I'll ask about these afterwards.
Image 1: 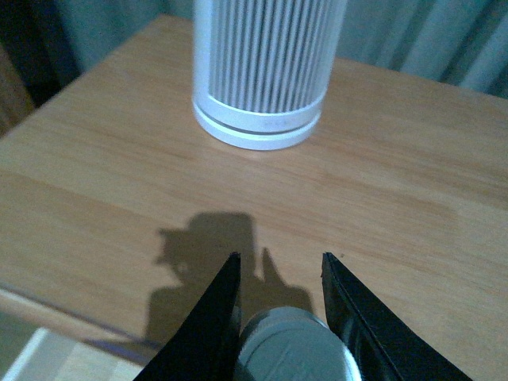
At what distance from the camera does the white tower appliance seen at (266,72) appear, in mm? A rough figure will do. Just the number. 234
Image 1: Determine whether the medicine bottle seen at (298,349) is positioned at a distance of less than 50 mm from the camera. no
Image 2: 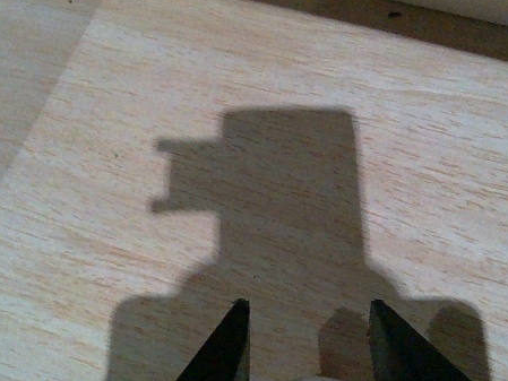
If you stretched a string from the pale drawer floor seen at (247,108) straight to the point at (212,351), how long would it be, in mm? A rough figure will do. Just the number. 90
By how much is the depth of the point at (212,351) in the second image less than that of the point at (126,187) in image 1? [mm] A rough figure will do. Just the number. 159
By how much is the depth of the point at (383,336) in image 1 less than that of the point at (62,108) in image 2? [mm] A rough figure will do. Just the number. 90
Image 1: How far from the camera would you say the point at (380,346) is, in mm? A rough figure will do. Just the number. 64
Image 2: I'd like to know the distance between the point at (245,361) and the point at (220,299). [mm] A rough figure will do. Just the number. 41
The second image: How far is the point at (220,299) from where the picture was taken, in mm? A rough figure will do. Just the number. 125
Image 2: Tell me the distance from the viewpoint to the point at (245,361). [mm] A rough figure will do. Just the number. 85
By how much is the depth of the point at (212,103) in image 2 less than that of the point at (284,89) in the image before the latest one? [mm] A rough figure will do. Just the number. 93
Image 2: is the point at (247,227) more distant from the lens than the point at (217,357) yes
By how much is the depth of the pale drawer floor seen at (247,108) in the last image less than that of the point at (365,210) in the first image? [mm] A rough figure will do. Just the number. 98
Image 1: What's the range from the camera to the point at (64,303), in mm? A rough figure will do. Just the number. 184
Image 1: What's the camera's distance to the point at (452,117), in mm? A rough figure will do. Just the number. 343
